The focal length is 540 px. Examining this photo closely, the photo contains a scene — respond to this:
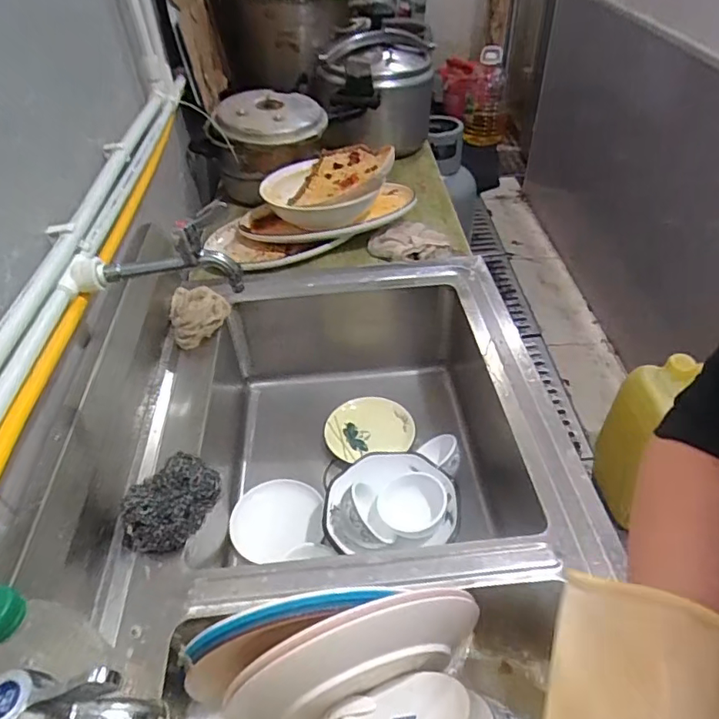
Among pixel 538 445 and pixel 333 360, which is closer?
pixel 538 445

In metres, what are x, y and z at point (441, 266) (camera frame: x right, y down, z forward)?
(0.153, -0.173, 1.017)

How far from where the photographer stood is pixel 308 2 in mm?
1509

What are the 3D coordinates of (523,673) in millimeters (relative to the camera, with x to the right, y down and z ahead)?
(178, 343, 594)

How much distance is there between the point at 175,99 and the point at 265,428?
0.686 meters

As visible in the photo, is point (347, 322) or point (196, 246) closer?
point (196, 246)

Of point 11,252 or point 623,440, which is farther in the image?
point 623,440

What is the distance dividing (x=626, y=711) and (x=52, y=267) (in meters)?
0.621

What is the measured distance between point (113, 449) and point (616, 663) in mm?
580

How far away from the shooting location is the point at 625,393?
143.8cm

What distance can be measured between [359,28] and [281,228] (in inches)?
30.16

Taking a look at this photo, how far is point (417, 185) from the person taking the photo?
1478 millimetres

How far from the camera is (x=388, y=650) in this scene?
492 mm

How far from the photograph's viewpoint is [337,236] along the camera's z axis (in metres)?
1.154

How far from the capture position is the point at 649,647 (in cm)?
25.7

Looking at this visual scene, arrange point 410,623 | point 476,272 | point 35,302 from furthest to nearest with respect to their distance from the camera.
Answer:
point 476,272 → point 35,302 → point 410,623

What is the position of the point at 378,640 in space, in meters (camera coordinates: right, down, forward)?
(0.017, 0.254, 0.491)

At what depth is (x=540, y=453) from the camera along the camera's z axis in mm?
690

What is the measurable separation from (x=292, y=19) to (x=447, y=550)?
1556 millimetres

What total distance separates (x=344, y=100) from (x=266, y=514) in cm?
120.6

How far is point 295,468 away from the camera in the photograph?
961mm

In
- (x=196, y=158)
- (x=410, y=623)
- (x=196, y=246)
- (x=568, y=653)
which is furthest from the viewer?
(x=196, y=158)

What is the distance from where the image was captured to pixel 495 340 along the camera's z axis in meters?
0.850
